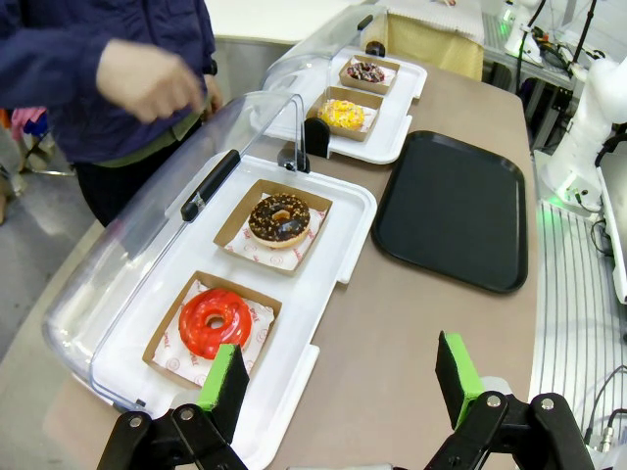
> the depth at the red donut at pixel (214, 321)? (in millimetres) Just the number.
420
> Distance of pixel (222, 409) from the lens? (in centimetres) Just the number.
10.5
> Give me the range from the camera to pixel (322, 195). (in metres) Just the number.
0.583
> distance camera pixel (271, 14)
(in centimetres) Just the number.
120.1
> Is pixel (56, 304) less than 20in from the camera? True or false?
true
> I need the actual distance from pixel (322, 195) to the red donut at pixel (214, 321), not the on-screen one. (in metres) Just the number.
0.276
